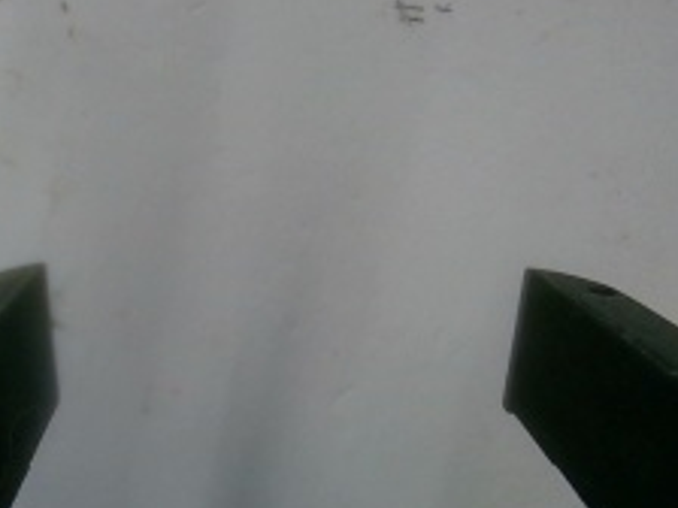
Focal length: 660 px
- What is the depth value of the point at (x=49, y=143)?
[A] 0.19m
[B] 0.10m
- [A]
- What's the range from the camera to the counter at (x=258, y=149)?
[A] 0.03m
[B] 0.06m
[C] 0.11m
[D] 0.20m
- [D]
- Next, the distance between the counter at (x=258, y=149) and the point at (x=452, y=446).
[A] 0.11m
[B] 0.06m
[C] 0.21m
- [A]
- What depth does the camera see the point at (x=358, y=352) at?
[A] 0.20m
[B] 0.36m
[C] 0.07m
[D] 0.12m
- [A]
- What's the depth to the point at (x=7, y=110)?
[A] 0.32m
[B] 0.19m
- [B]
